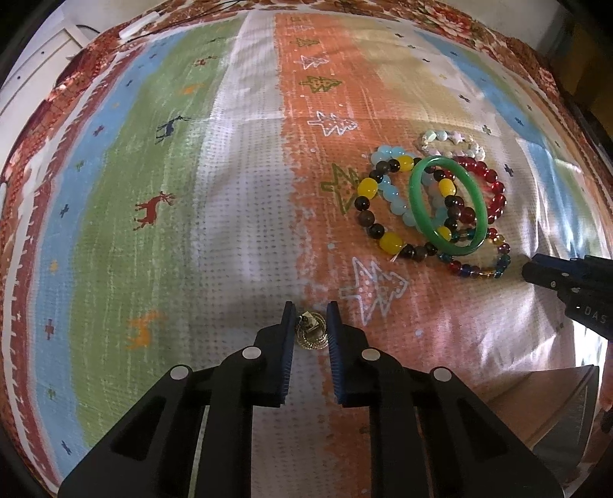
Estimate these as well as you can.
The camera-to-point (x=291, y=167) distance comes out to 6.1 in.
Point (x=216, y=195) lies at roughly 5.6 in from the camera.
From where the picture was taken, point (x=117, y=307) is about 4.4 in away.
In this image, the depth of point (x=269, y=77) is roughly 7.8 in.
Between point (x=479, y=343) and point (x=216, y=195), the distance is 8.0 in.
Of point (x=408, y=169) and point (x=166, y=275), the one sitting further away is point (x=408, y=169).
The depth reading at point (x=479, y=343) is 4.7 in.
